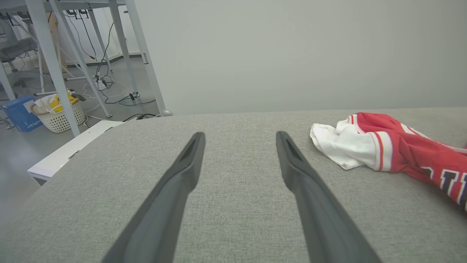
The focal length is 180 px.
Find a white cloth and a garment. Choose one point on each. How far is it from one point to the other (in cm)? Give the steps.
White cloth: at (347, 147), depth ~ 24.0 cm
Garment: at (372, 141), depth ~ 22.8 cm
Gap in the image plane ~ 2.7 cm
Depth gap = 24.0 - 22.8 = 1.2 cm
Straight-line distance = sqrt(gap in the image plane**2 + depth gap**2) = sqrt(2.7**2 + 1.2**2) = 3.0 cm
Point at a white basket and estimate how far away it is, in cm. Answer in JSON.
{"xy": [54, 121], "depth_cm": 103.2}
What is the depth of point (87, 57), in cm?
211.0
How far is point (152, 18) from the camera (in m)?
0.511
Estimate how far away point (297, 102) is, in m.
0.616
